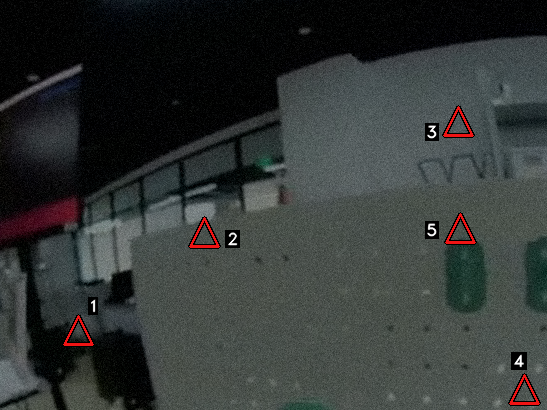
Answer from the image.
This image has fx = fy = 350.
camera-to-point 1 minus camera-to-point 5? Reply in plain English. How much farther point 1 is than point 5 from the camera: 372.3cm.
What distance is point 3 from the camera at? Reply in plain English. Point 3 lies at roughly 238.9cm from the camera.
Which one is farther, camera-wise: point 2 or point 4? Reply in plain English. Depth comparison of point 2 and point 4: the farther is point 2.
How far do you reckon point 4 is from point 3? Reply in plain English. The straight-line distance between point 4 and point 3 is 267.6cm.
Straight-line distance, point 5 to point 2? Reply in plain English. The segment joining point 5 and point 2 has a length of 21.2cm.
